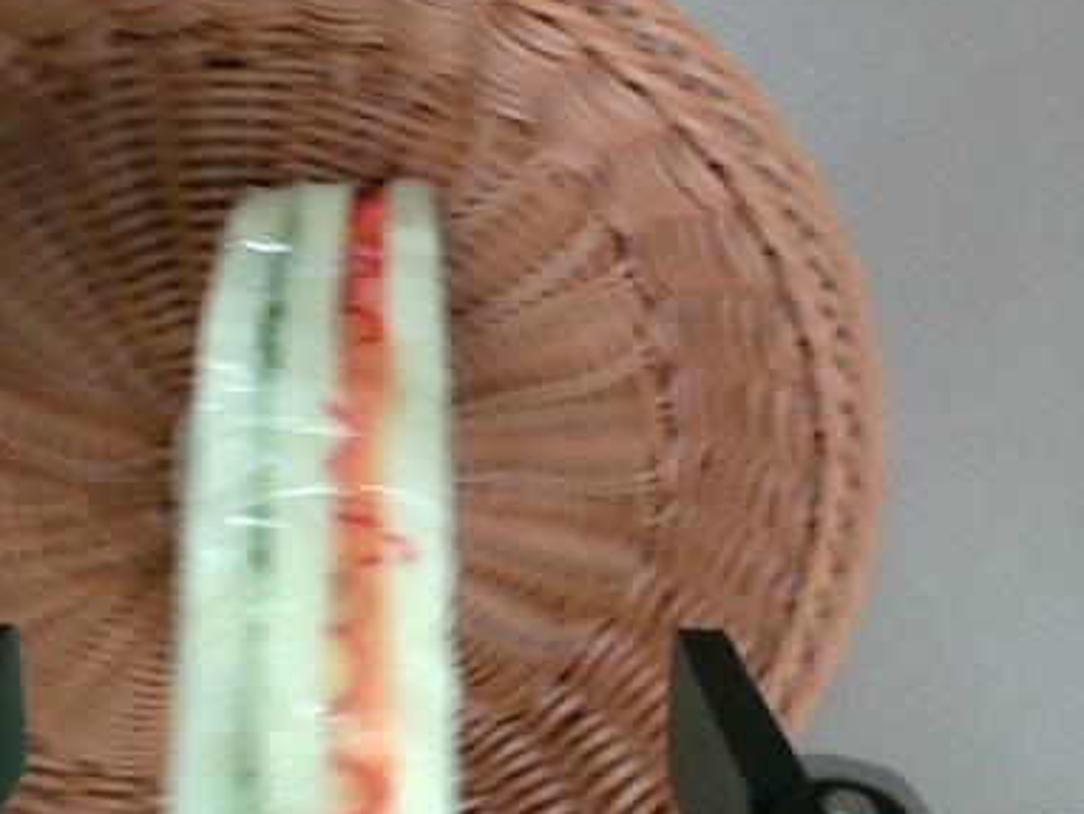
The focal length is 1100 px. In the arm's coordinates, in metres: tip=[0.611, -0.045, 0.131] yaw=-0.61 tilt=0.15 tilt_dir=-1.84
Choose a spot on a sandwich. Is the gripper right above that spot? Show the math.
Sandwich: at (324, 562)
Where the gripper would land: (358, 492)
Error right in the picture ≈ -0.006 m
Error up in the picture ≈ -0.010 m
Picture right, in the arm's axes = (cos(yaw), sin(yaw)) = (cos(-0.61), sin(-0.61)) = (0.820, -0.573)
Picture up, in the arm's axes = (-sin(yaw), cos(yaw)) = (0.573, 0.820)
Move = error right · picture right + error up · picture up = -0.006 · (0.820, -0.573) + (-0.010) · (0.573, 0.820) = (-0.011, -0.005) m
Target = tip + move = (0.611, -0.045) + (-0.011, -0.005) = (0.600, -0.050) m
Length of the move = √((-0.011)² + (-0.005)²) = 0.012 m
Lined up (within 0.02 m)? 0.012 < 0.02, so yes
